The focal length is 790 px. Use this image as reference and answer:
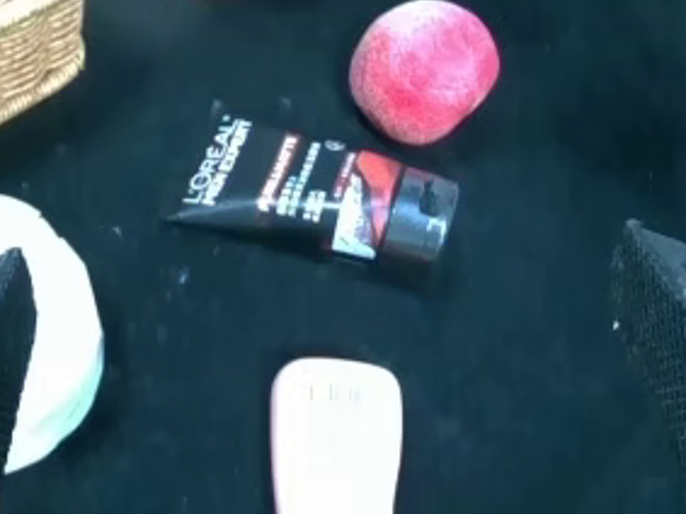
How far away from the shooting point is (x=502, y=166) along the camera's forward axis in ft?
1.464

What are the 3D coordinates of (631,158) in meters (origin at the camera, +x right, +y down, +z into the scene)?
(0.169, -0.057, 0.485)

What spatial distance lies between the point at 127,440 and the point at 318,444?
0.077 m

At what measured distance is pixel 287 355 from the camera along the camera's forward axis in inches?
13.68

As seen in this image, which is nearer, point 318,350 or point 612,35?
point 318,350

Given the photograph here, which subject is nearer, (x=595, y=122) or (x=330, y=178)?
(x=330, y=178)

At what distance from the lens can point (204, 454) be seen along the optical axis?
313mm

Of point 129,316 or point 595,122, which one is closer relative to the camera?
point 129,316

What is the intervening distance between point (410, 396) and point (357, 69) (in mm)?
167

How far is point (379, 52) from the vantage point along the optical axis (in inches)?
15.34

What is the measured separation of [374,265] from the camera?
0.386 meters

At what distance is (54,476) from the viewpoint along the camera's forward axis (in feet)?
0.943

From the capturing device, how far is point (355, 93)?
1.359ft

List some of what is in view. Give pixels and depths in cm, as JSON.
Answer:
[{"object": "pink bottle", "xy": [333, 493], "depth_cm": 29.7}]

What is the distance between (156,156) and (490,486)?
0.710 ft

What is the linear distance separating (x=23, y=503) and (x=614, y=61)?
1.425 ft

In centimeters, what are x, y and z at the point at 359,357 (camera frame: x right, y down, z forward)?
(0.7, 4.6, 36.0)

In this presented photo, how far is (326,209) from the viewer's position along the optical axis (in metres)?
0.351
